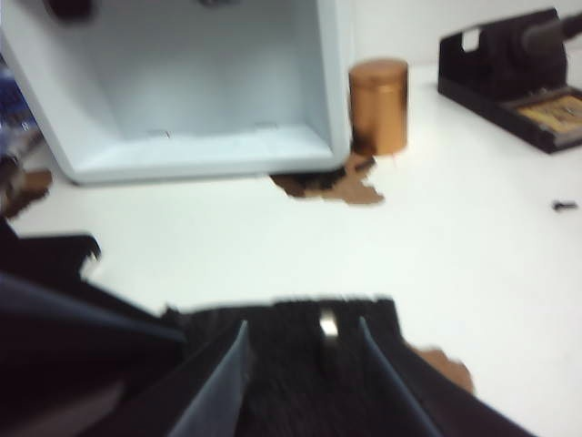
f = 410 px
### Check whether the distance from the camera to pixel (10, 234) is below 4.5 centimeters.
nope

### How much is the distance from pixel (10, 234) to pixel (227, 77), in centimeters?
25.5 centimeters

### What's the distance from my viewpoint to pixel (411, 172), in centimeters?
31.3 centimeters

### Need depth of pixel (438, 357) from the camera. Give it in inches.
7.4 inches

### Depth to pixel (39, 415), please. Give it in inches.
4.1 inches

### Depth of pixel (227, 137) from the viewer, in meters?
0.362 meters

